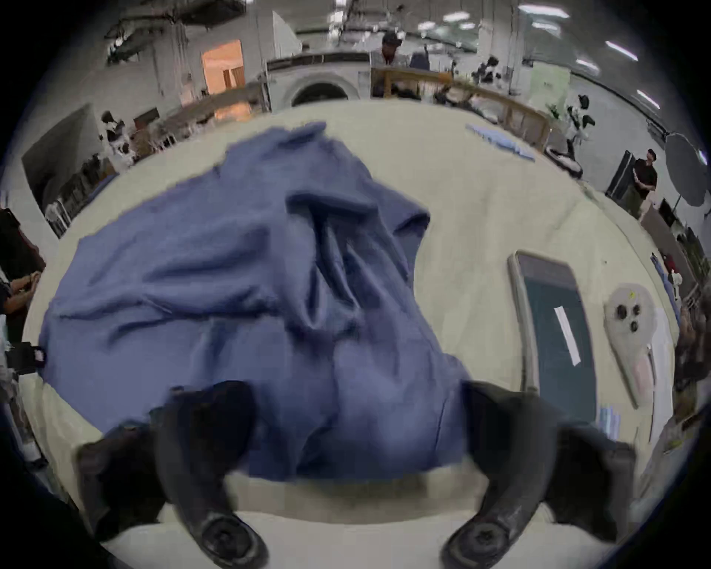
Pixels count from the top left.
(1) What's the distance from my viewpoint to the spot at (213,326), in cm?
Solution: Its depth is about 8.9 cm.
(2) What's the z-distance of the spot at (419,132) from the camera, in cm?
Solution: Roughly 32.9 cm from the viewpoint.
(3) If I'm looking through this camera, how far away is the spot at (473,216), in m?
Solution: Close to 0.176 m.
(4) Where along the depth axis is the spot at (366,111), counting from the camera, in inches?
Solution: The spot at (366,111) sits about 17.6 in away.
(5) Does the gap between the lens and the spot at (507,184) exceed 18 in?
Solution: no
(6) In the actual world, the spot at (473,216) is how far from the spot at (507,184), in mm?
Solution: Estimated: 139 mm.
